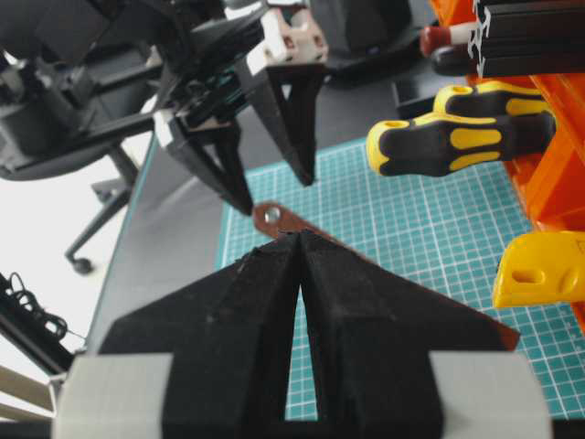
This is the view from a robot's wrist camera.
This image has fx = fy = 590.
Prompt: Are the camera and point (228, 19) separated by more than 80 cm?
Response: no

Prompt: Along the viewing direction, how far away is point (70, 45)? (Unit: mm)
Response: ~314 mm

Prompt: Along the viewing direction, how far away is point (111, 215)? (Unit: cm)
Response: ~177.3 cm

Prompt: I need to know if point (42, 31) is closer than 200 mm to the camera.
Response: no

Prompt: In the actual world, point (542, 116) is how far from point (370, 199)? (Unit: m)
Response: ~0.210 m

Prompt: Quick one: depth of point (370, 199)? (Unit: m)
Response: ~0.508 m

